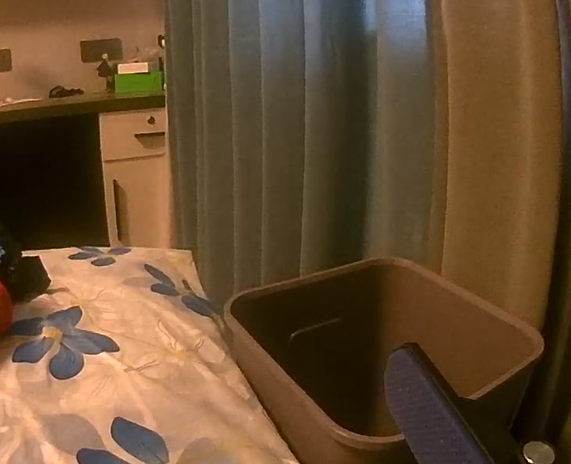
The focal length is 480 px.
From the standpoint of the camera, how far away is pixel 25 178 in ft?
4.854

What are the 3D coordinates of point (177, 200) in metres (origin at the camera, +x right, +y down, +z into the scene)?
(-0.321, -0.096, 1.414)

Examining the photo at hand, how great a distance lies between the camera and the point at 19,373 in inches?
12.10

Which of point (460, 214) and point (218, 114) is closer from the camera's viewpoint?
point (460, 214)

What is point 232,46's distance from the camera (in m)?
0.945

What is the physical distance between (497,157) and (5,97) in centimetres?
180.1

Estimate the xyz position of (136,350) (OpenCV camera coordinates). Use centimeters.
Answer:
(-12.1, 10.0, 37.9)

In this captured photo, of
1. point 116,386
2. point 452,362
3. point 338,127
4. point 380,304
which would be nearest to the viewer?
point 116,386

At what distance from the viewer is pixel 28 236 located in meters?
1.533

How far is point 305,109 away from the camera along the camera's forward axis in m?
0.817

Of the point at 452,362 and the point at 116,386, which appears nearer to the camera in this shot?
the point at 116,386

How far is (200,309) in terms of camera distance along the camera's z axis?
51.5 centimetres

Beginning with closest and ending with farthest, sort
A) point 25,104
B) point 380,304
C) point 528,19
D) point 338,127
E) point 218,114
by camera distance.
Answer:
point 528,19 < point 380,304 < point 338,127 < point 218,114 < point 25,104

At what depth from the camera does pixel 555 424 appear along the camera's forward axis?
1.691 ft

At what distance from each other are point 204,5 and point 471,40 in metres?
0.739

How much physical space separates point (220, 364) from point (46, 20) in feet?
5.796

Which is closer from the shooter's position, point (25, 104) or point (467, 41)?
point (467, 41)

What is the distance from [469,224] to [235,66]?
610 mm

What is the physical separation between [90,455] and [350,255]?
644mm

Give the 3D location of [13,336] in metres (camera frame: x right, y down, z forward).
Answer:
(-0.223, 0.090, 0.350)

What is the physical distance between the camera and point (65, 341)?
365 millimetres

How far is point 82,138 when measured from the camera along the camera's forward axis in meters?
1.386

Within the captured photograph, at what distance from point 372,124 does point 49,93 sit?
1483 millimetres
